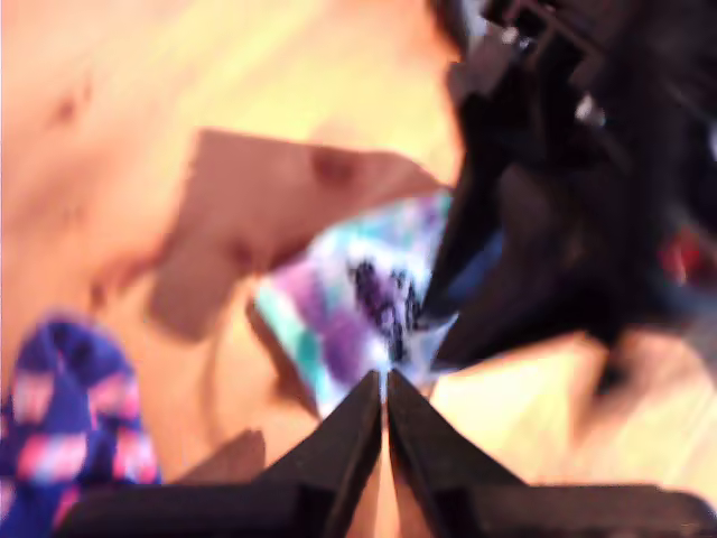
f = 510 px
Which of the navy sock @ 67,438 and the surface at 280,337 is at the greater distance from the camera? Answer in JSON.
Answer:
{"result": "surface at 280,337"}
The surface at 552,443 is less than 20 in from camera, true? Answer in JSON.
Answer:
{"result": true}
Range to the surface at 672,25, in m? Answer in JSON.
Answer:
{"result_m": 0.094}
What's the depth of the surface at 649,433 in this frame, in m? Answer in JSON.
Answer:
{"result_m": 0.281}
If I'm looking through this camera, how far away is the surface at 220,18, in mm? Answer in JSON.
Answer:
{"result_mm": 282}
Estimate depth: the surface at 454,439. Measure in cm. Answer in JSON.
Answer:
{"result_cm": 9.3}
